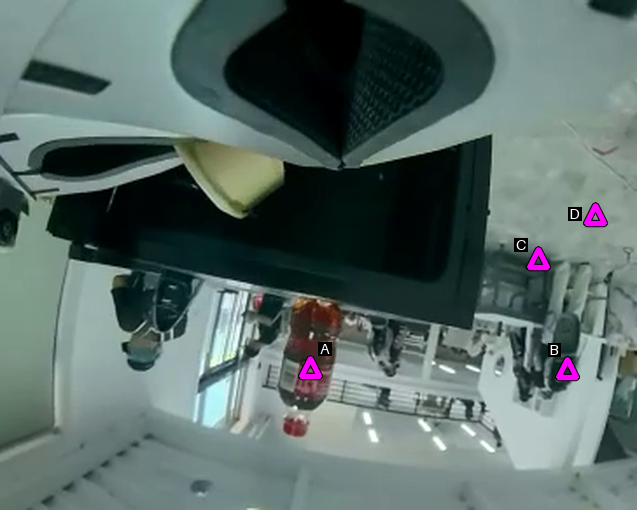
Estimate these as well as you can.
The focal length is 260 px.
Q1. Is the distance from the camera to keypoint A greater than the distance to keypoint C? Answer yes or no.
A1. No

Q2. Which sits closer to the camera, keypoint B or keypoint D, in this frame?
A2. Keypoint D

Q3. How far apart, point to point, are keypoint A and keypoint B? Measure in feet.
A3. 11.4 ft

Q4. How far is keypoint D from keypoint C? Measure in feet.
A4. 4.1 ft

